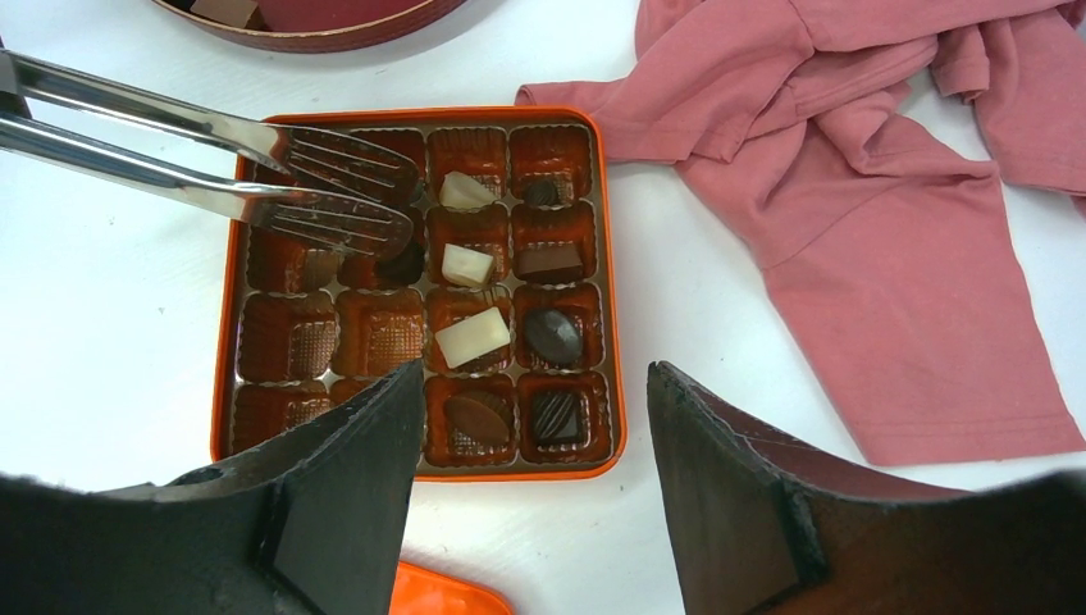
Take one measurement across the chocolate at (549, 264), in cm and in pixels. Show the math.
Actual size ~ 3.6 cm
Opposite edges: (514, 268), (582, 261)
Size in the image = sqrt((582 - 514)**2 + (268 - 261)**2) = 68 px
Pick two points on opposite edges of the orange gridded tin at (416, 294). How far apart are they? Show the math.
Actual size ~ 18.2 cm
Opposite edges: (224, 298), (612, 291)
Size in the image = sqrt((612 - 224)**2 + (298 - 291)**2) = 388 px
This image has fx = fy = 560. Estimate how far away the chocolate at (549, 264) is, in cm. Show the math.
Depth = focal length * actual size / size in the image = 560 * 3.6 / 68 = 29.6 cm
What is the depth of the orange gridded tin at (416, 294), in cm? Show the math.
Depth = focal length * actual size / size in the image = 560 * 18.2 / 388 = 26.3 cm
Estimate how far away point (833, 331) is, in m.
0.306
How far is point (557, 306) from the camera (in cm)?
29.5
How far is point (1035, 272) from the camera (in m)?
0.330
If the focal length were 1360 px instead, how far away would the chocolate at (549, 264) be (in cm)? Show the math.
Depth = focal length * actual size / size in the image = 1360 * 3.6 / 68 = 72.0 cm
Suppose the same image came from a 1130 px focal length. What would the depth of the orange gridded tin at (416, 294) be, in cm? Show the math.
Depth = focal length * actual size / size in the image = 1130 * 18.2 / 388 = 53.0 cm
